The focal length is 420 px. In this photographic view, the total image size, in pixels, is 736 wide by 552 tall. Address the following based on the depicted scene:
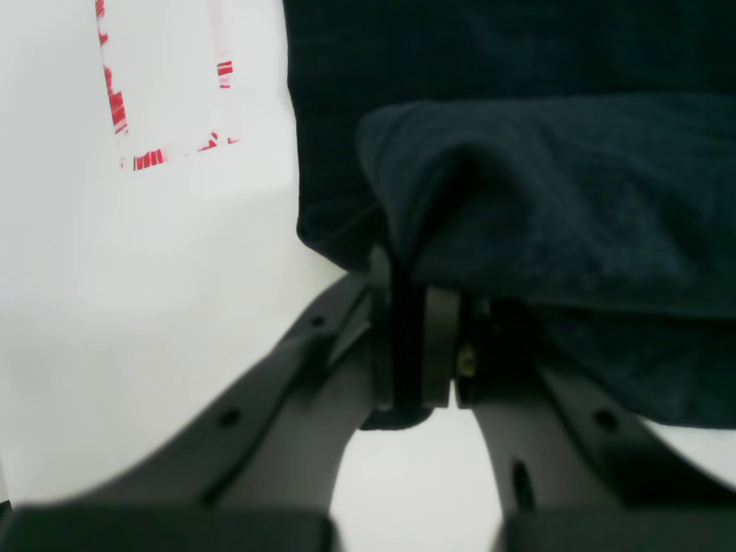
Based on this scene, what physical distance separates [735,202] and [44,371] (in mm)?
376

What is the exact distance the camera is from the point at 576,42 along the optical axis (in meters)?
0.157

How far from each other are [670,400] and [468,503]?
9.6 centimetres

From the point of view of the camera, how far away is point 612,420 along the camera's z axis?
0.058 metres

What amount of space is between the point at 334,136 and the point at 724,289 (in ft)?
0.553

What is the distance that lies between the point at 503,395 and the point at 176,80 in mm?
247

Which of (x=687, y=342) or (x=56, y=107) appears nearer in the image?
(x=687, y=342)

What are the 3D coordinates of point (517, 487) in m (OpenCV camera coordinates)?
(0.029, 0.042, 0.078)

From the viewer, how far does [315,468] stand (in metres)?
0.079

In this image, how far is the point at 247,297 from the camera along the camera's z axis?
0.738 ft

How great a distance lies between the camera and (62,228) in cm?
28.1

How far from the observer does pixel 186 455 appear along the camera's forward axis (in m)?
0.058

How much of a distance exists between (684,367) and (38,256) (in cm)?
36.0

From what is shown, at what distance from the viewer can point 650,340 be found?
0.146 meters

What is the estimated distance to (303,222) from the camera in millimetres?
204

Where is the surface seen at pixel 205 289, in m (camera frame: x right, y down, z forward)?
(-0.085, 0.007, 0.236)

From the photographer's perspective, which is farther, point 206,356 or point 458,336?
point 206,356

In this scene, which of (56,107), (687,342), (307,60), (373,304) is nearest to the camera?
(373,304)

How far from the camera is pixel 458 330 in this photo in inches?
3.65

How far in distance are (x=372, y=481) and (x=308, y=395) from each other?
5.85 inches

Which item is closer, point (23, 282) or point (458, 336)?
point (458, 336)

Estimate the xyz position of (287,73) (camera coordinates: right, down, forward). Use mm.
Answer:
(-39, -101, 217)

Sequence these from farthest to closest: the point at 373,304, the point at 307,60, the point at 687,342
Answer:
the point at 307,60 > the point at 687,342 > the point at 373,304
